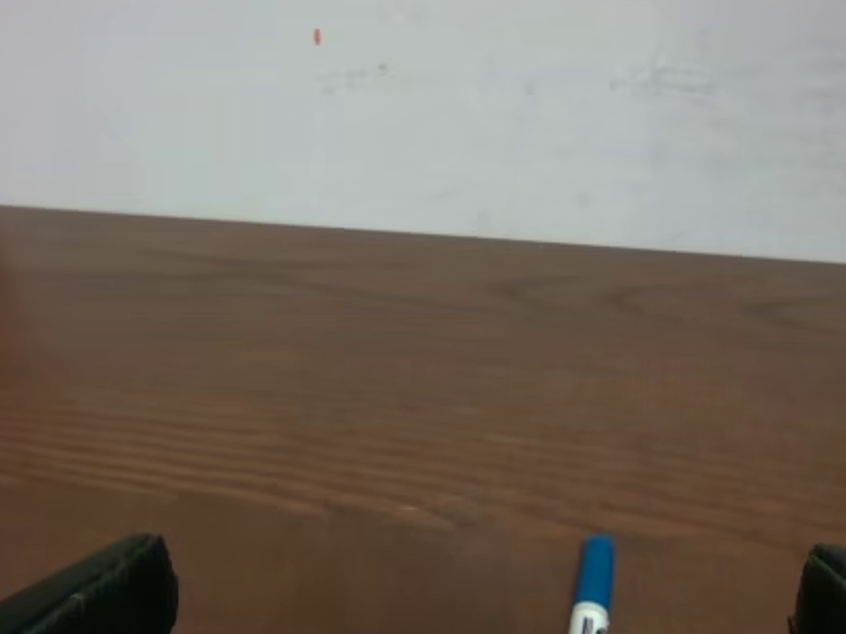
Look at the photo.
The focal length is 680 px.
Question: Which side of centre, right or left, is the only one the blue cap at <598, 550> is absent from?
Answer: left

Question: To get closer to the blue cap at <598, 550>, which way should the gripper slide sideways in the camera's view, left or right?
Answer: right

